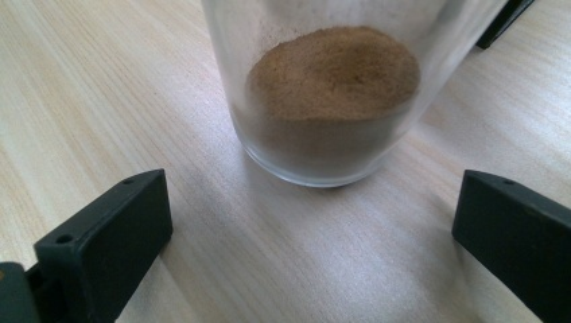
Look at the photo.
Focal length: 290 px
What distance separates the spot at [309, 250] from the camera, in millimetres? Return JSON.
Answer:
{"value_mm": 123}
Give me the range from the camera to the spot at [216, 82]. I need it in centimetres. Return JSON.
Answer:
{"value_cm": 16.5}
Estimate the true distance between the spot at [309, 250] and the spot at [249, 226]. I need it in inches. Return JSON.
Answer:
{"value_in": 1.1}
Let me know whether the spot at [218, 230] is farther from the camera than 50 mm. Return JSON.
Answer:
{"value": true}
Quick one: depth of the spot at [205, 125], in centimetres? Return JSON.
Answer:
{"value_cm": 15.2}
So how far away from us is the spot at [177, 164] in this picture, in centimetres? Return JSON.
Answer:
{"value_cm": 14.1}
